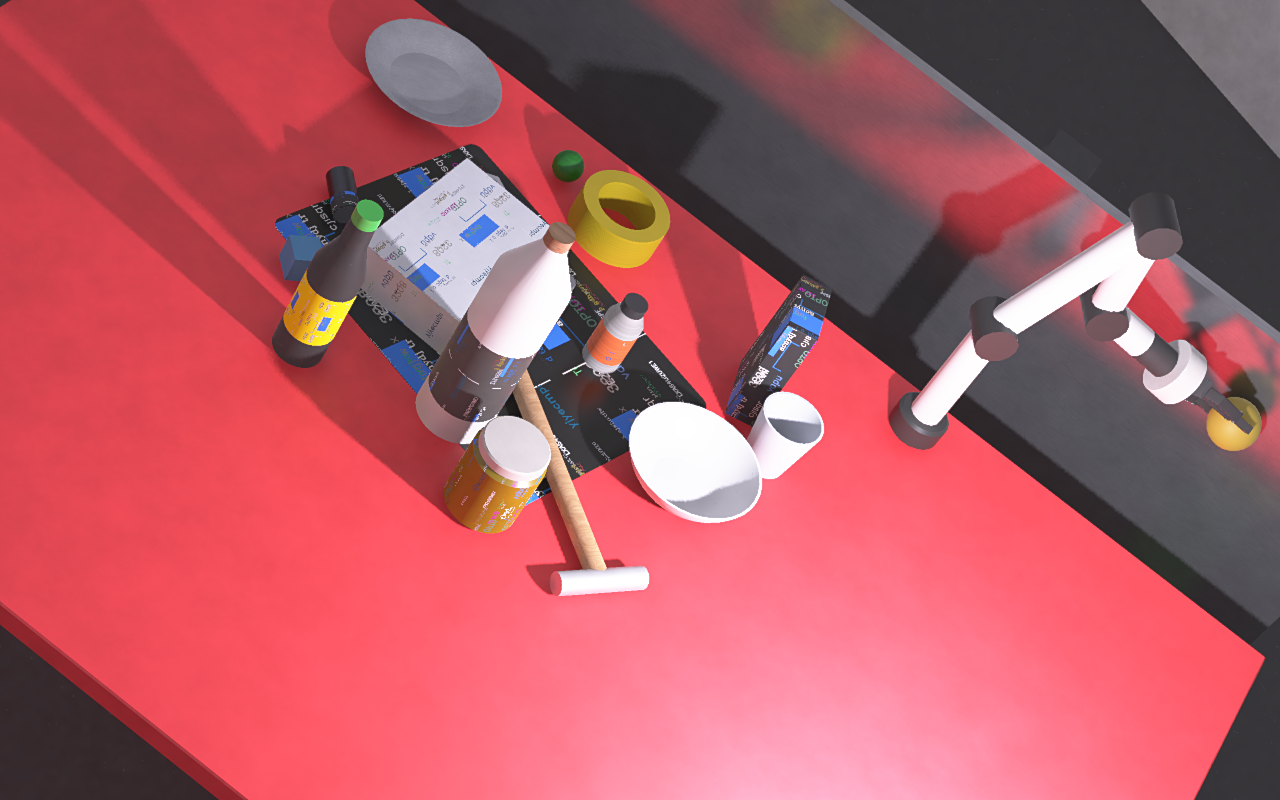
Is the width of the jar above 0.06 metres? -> Yes
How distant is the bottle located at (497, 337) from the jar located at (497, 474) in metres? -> 0.15
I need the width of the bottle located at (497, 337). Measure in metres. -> 0.09
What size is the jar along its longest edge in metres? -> 0.13
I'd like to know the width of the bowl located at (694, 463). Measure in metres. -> 0.16
